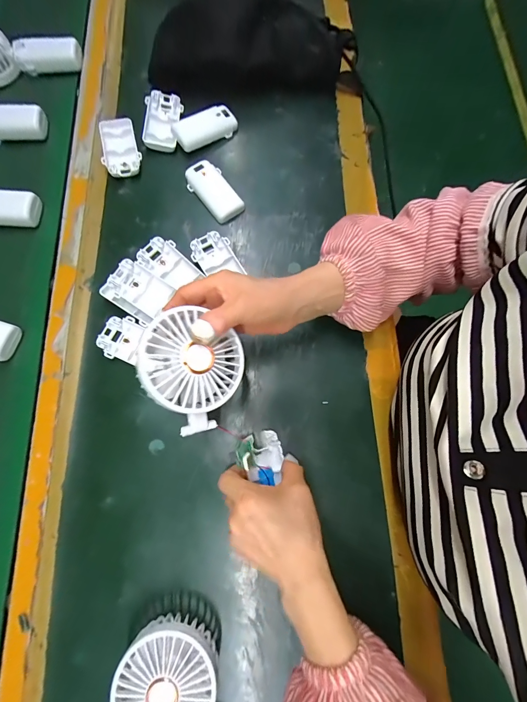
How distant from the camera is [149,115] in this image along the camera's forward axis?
1.459ft

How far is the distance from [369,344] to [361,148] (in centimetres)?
30.7

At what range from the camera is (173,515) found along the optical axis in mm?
327

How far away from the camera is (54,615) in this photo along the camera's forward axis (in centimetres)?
29.3

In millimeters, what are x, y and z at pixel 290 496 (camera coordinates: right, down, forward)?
(23, 126, 259)

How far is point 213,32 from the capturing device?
0.413m

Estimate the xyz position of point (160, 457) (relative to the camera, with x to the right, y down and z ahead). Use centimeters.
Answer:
(-11.6, 12.0, 33.7)

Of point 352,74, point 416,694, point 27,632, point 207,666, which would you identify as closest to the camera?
point 416,694

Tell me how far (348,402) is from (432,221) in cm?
20.9

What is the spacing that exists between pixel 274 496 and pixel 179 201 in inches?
15.69

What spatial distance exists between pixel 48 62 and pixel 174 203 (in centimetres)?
31.9

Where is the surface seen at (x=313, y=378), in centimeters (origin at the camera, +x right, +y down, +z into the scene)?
(6.1, 3.4, 36.2)

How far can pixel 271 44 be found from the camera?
1.393ft

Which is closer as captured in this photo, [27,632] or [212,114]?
[27,632]

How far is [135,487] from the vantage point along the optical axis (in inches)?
12.92

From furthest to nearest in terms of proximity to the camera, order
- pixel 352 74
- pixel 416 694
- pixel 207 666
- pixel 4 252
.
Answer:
pixel 352 74 > pixel 4 252 > pixel 207 666 > pixel 416 694

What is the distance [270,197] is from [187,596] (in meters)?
0.494

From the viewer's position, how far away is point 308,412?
35.3 centimetres

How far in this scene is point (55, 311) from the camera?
1.221 ft

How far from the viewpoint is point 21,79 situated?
0.490m

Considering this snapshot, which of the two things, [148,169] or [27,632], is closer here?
[27,632]

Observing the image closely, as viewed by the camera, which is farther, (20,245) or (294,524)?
(20,245)

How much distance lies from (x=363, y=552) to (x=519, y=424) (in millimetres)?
212
